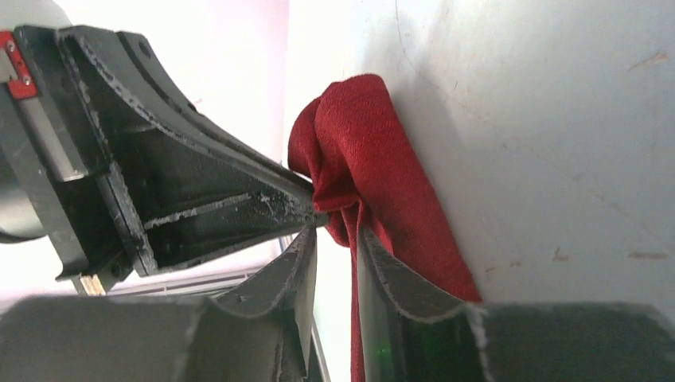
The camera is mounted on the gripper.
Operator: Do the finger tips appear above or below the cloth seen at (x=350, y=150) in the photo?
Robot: below
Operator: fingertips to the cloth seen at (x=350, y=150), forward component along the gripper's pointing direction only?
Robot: 0.020 meters
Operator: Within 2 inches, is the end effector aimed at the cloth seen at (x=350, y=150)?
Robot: yes
